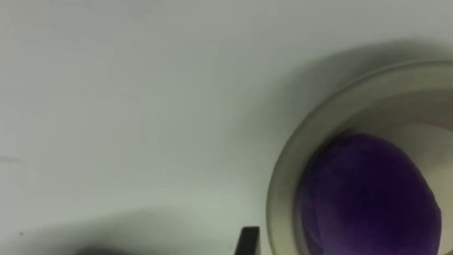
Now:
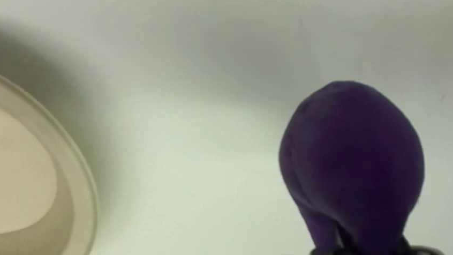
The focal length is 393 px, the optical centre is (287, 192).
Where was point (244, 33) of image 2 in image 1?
out of view
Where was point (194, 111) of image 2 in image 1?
out of view
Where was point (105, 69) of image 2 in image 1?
out of view
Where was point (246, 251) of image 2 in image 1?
out of view
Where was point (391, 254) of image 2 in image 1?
on the gripper
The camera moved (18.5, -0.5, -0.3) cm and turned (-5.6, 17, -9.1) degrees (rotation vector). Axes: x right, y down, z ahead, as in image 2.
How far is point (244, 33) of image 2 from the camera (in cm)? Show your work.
In image 1: out of view, so can't triangulate
Estimated depth ≈ 22.2 cm
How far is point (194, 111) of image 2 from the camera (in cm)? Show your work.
In image 1: out of view, so can't triangulate
Estimated depth ≈ 23.9 cm
